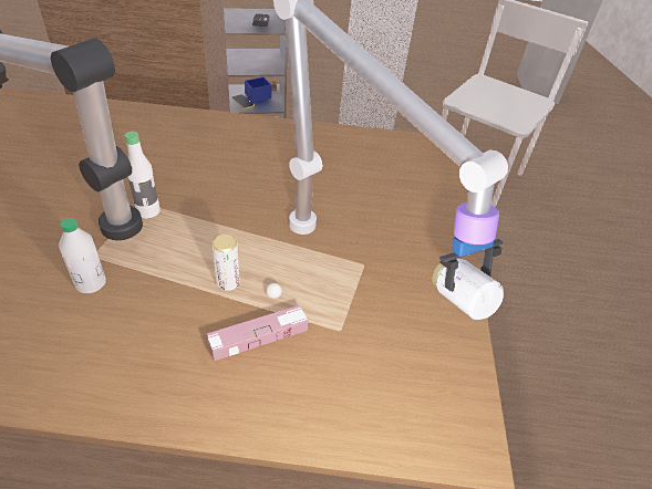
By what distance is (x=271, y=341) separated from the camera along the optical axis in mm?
1090

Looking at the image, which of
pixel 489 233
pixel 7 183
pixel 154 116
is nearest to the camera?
pixel 489 233

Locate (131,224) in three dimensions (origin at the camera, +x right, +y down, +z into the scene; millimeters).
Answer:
(-476, -50, 1264)

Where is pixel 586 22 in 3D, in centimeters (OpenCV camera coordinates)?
(116.4, -99.3, 236.1)

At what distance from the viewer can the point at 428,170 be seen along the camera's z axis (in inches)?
61.76

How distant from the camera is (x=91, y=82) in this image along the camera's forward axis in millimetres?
981

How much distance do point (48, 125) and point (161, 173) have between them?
1.454 feet

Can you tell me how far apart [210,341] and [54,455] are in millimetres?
1021

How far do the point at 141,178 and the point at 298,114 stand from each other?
42.2 cm

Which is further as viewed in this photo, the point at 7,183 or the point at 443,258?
the point at 7,183

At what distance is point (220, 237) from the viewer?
111.4cm

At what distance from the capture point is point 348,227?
1365 millimetres

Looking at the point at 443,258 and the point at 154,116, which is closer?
the point at 443,258

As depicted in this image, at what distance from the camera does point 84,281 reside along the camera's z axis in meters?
1.12

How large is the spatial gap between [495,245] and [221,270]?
565 mm

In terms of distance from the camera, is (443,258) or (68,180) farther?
(68,180)

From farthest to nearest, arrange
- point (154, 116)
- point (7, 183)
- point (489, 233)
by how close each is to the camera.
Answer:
point (154, 116), point (7, 183), point (489, 233)

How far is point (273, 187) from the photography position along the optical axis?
146.0cm

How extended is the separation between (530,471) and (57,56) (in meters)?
1.80

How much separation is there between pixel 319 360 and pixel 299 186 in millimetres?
416

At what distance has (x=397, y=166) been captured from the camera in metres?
1.57

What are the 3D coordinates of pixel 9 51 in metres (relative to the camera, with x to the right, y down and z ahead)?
(-0.664, -0.405, 1.082)

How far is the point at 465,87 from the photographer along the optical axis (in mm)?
2668
